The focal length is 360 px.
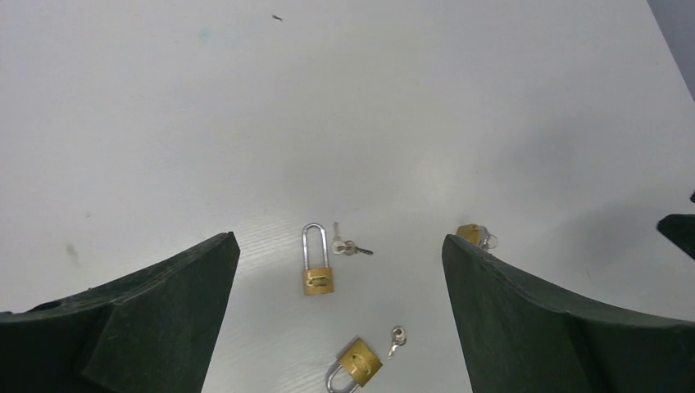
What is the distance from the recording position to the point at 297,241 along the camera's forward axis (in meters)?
0.372

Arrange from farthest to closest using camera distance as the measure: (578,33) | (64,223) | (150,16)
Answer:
(578,33) > (150,16) > (64,223)

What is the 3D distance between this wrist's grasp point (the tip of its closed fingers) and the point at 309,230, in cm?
23.1

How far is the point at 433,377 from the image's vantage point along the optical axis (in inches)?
14.94

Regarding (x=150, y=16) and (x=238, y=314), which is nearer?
(x=238, y=314)

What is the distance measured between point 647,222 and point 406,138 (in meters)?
0.356

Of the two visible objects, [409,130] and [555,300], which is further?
[409,130]

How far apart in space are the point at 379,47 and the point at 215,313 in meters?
0.388

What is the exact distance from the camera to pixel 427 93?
43.4 cm

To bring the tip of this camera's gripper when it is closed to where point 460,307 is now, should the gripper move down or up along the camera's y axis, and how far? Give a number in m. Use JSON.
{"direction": "down", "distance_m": 0.021}

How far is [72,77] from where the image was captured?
35.2 centimetres

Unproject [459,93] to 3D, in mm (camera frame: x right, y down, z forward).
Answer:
(134, -134, 444)

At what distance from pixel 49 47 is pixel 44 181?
0.138 m

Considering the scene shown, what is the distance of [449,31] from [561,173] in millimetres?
234

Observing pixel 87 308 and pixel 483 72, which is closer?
pixel 87 308

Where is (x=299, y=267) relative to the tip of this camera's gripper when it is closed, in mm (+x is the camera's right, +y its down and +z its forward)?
(-50, 53, 219)

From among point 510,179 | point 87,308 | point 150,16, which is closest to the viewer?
point 87,308

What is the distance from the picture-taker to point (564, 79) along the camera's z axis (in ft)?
1.589

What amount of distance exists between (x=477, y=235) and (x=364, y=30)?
0.907 feet

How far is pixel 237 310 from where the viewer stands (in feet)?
1.145

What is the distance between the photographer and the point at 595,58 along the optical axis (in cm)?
50.3

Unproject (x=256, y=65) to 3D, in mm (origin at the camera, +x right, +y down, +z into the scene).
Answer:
(-107, -151, 394)

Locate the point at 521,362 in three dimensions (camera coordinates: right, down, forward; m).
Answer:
(0.038, 0.037, 0.080)

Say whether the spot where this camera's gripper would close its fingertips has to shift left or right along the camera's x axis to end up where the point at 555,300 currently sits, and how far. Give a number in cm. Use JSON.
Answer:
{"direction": "right", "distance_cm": 5.0}

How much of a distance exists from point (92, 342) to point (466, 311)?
102 millimetres

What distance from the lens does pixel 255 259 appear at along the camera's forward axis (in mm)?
360

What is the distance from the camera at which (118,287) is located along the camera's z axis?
0.087 meters
